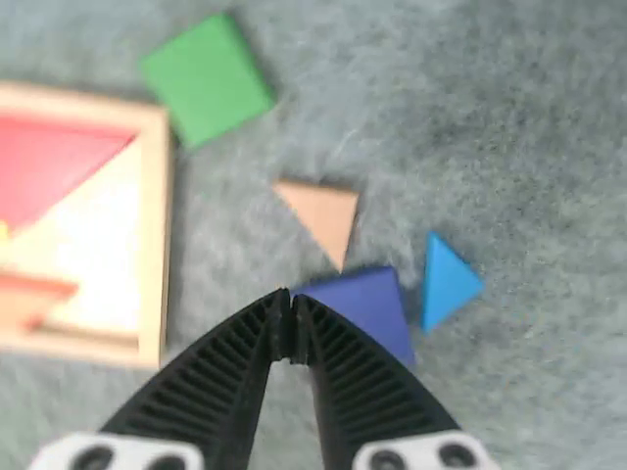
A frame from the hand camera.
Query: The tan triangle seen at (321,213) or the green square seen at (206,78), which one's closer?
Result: the green square
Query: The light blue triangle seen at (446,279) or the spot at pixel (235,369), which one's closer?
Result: the spot at pixel (235,369)
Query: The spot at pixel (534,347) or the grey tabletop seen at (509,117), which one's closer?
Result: the grey tabletop seen at (509,117)
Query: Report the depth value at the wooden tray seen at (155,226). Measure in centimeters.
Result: 18.1 centimetres
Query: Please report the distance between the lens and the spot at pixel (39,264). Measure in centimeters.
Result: 19.2 centimetres
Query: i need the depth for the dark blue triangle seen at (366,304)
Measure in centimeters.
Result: 19.5 centimetres
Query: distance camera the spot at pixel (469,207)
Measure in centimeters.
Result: 18.4 centimetres
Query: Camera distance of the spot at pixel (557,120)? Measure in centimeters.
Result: 17.0 centimetres
